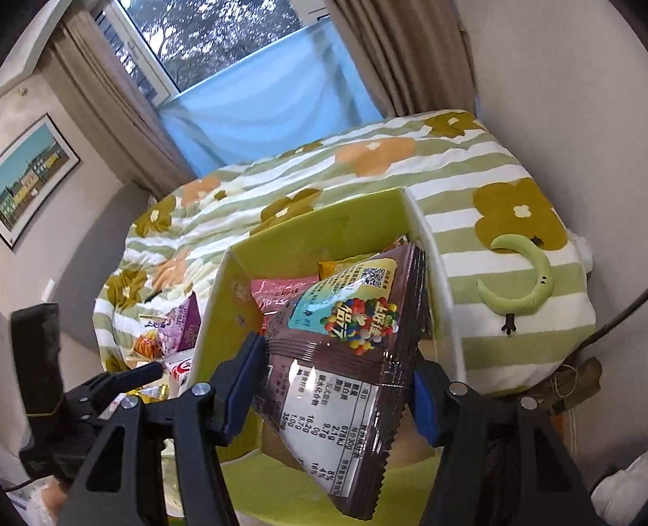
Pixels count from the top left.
Where in the image can you see a green moon-shaped toy? If it isn't there, say none.
=> (538,290)
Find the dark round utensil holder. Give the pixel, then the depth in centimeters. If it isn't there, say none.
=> none
Straight-line distance, the spot at pixel (518,363) to the spot at pixel (236,102)? Answer in centimeters. Reply in plain English.
=> The distance is about 172.4 centimeters.
Point to the brown candy bag. If it isn't there, say none.
=> (348,344)
camera distance: the spot at pixel (482,203) less than the spot at pixel (180,325)?
=> no
